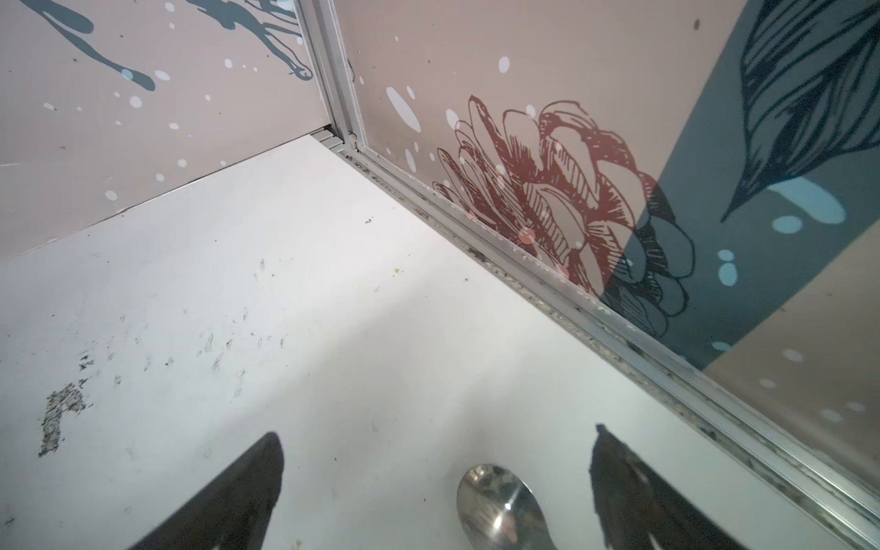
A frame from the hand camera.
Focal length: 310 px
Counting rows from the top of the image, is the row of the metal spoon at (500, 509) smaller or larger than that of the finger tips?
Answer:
larger
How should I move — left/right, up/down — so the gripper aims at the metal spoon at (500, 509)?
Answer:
right 31 millimetres, down 72 millimetres
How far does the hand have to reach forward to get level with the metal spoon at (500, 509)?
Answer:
roughly 21 millimetres
